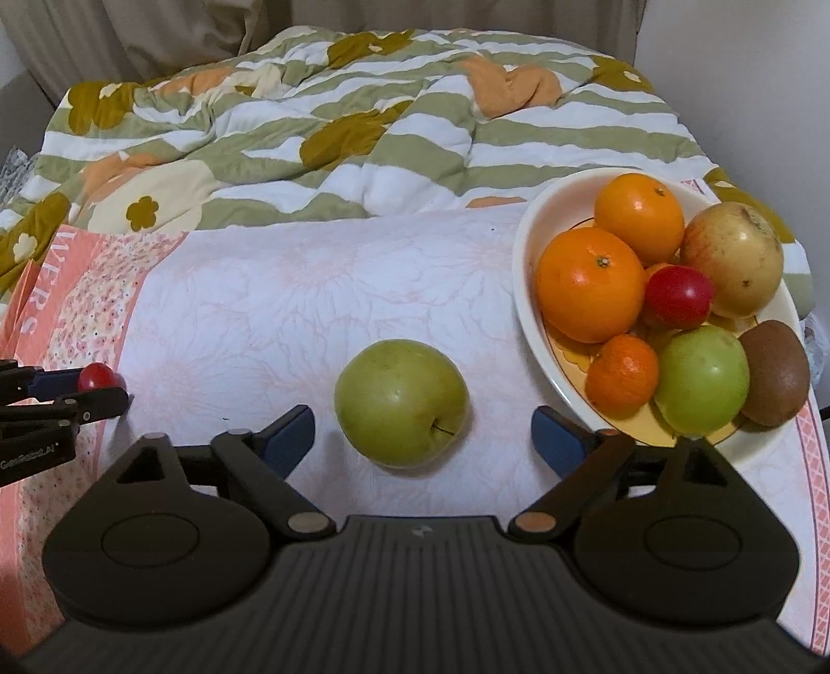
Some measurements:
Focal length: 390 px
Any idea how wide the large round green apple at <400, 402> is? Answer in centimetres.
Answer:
5 cm
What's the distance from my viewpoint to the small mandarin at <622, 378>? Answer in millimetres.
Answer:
151 mm
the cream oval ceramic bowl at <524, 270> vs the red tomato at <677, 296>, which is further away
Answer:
The cream oval ceramic bowl
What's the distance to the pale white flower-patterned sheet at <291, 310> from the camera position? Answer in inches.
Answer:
9 in
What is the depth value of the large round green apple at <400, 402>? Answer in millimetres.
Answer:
142 mm
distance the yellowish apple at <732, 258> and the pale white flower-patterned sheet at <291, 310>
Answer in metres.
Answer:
0.25 m
